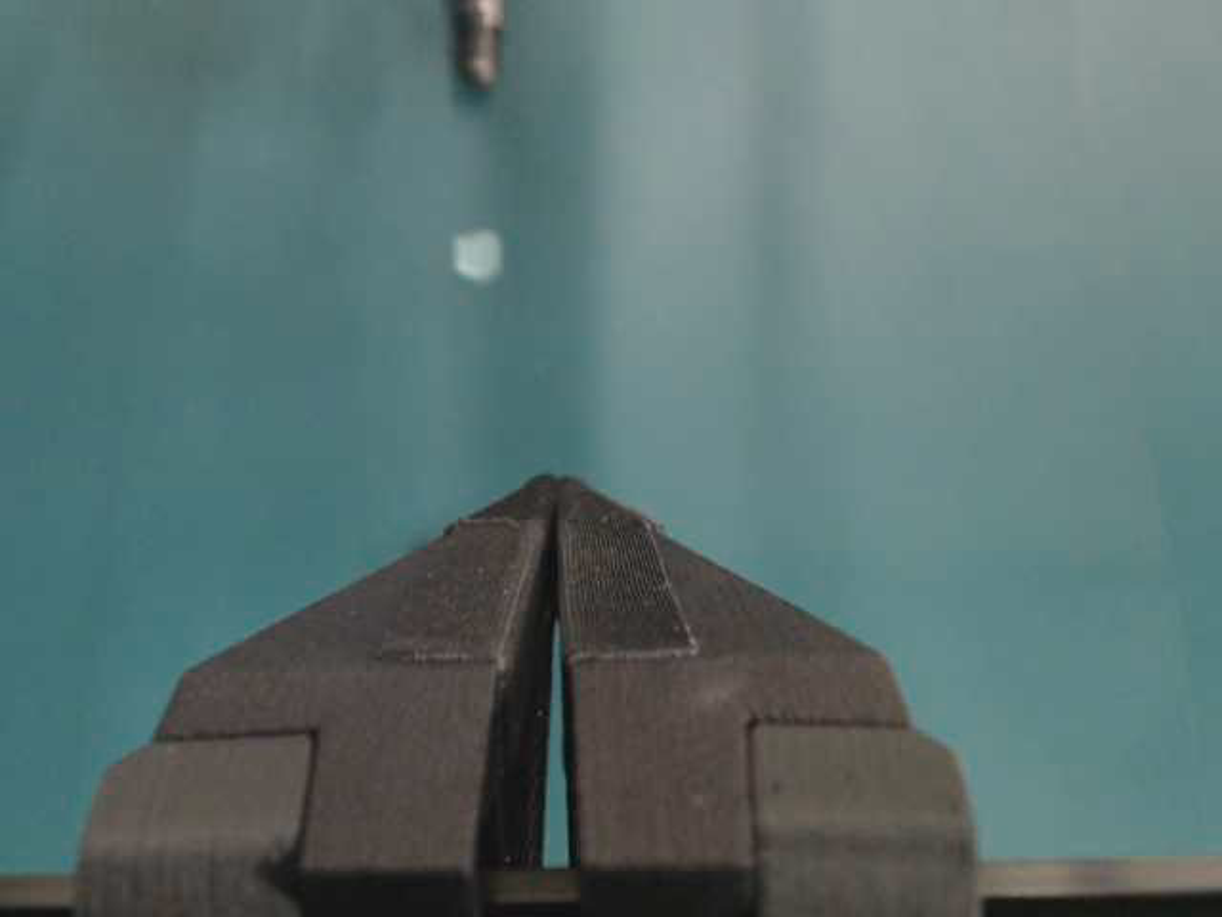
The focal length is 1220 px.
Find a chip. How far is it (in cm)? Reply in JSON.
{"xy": [480, 255], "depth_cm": 32.4}
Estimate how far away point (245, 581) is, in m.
0.295
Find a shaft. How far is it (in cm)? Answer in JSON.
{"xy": [480, 39], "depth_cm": 34.7}
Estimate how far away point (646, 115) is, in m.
0.343
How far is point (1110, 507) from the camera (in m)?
0.320
